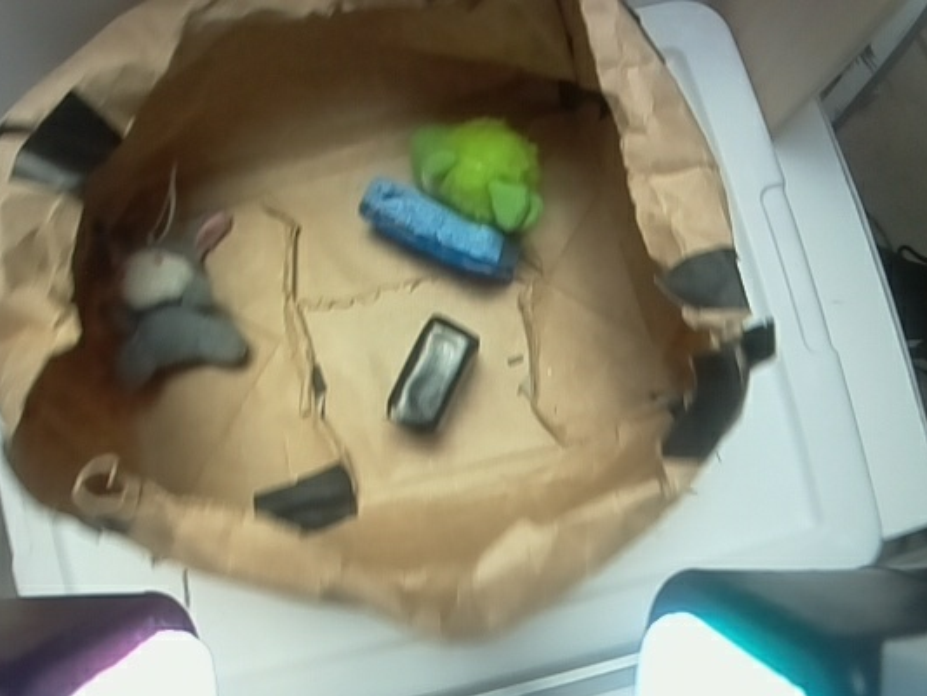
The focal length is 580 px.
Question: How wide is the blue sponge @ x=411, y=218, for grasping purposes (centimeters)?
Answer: 2.1

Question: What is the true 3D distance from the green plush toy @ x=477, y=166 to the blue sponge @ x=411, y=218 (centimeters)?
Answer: 3.8

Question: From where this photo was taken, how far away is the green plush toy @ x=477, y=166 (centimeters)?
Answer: 22.7

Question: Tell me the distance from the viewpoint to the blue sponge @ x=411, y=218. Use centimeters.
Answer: 25.2

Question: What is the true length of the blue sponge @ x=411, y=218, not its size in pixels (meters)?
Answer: 0.075

